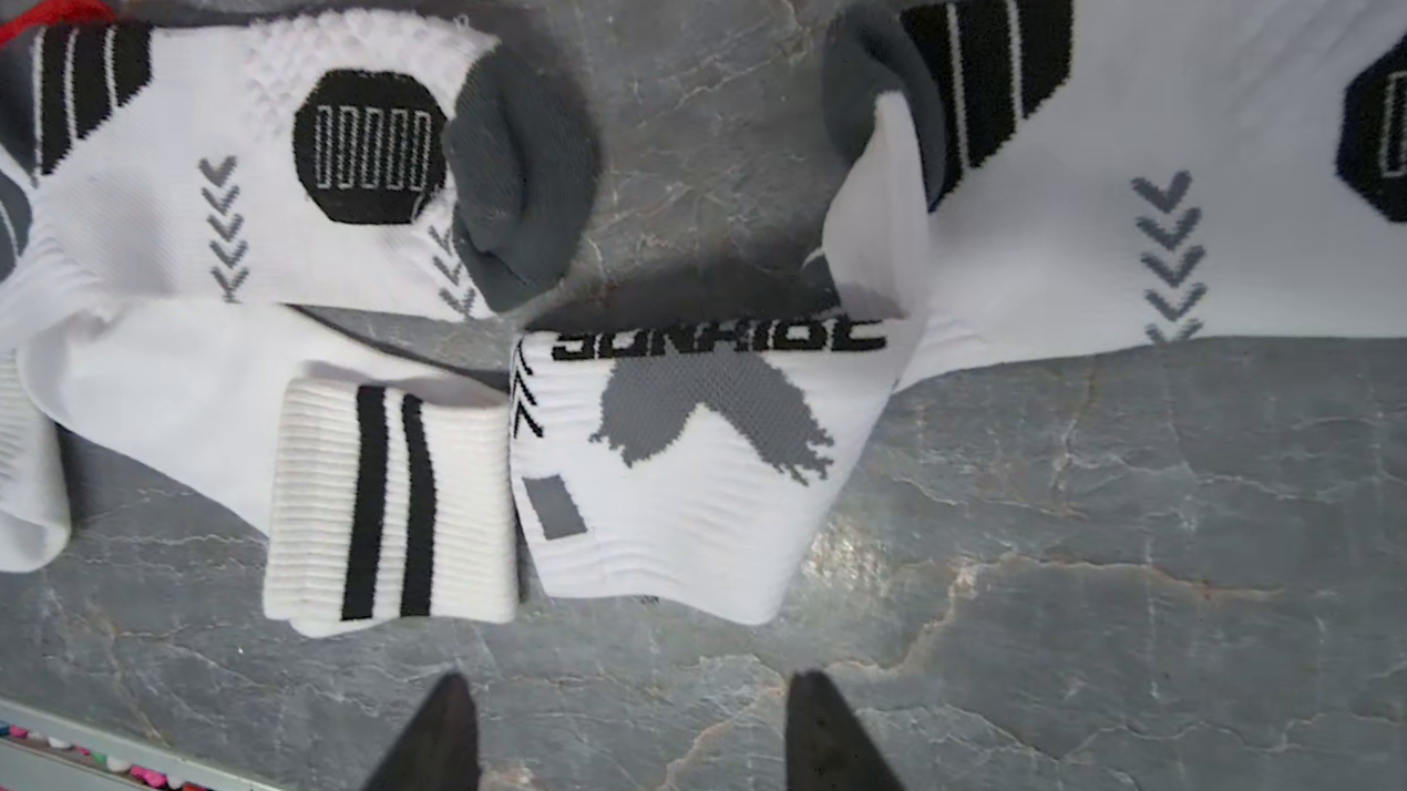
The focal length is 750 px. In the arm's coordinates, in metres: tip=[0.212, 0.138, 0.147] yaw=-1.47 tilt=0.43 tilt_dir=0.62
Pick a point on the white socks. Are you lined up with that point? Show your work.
White socks: at (706, 480)
Going straight down, the gripper lands at: (712, 475)
Error right in the picture ~ -0.001 m
Error up in the picture ~ -0.002 m
Picture right, in the arm's axes = (cos(yaw), sin(yaw)) = (cos(-1.47), sin(-1.47)) = (0.101, -0.995)
Picture up, in the arm's axes = (-sin(yaw), cos(yaw)) = (0.995, 0.101)
Move = error right * picture right + error up * picture up = -0.001 * (0.101, -0.995) + (-0.002) * (0.995, 0.101) = (-0.002, 0.001) m
Target = tip + move = (0.212, 0.138) + (-0.002, 0.001) = (0.210, 0.139) m
Distance to move = sqrt((-0.002)**2 + 0.001**2) = 0.002 m
Lined up (within 0.02 m)? 0.002 < 0.02, so yes
